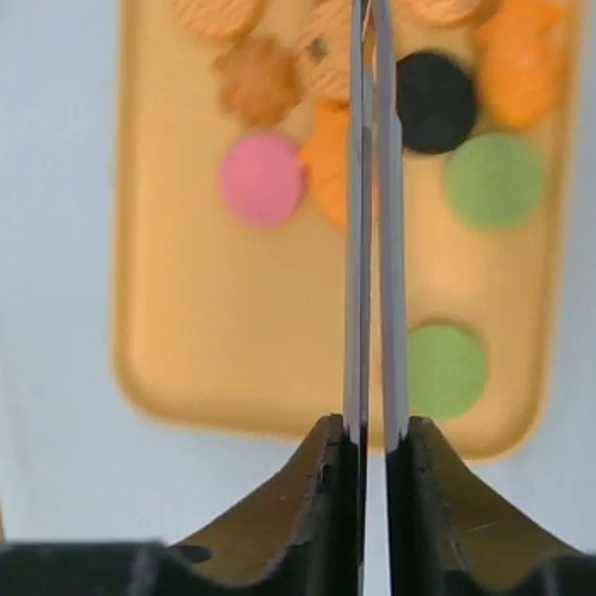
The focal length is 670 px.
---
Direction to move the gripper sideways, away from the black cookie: left.
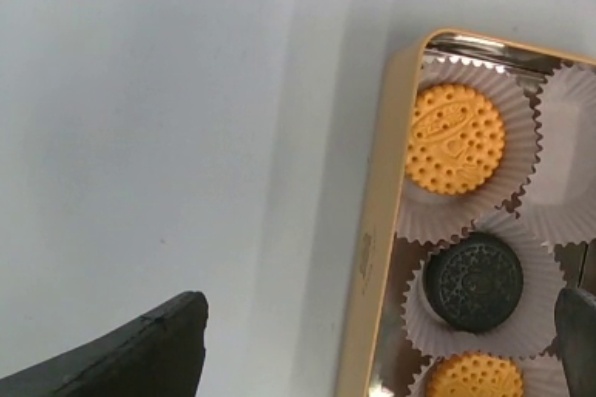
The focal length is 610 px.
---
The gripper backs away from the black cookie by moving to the left.
